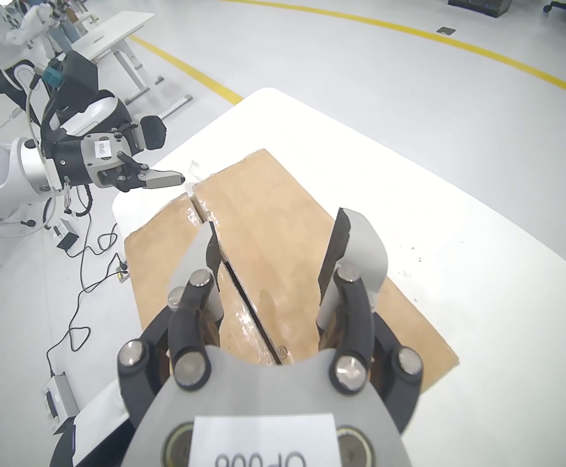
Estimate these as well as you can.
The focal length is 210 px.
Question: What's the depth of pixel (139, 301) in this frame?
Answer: about 0.239 m

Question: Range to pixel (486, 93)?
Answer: about 1.171 m

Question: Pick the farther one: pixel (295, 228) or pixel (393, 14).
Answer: pixel (393, 14)

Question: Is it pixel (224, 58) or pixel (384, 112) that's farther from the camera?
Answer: pixel (224, 58)

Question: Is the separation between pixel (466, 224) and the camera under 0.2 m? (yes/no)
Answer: no

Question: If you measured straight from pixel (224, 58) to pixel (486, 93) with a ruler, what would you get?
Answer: about 2.118 m

